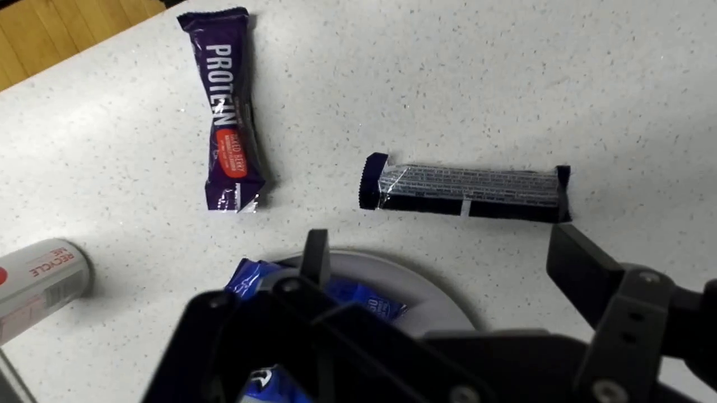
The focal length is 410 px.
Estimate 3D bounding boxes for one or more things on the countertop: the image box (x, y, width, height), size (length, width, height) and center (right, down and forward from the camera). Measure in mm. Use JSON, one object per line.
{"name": "dark blue bar wrapper", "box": [178, 7, 88, 204], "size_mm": [142, 47, 32], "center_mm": [-97, -66, 305]}

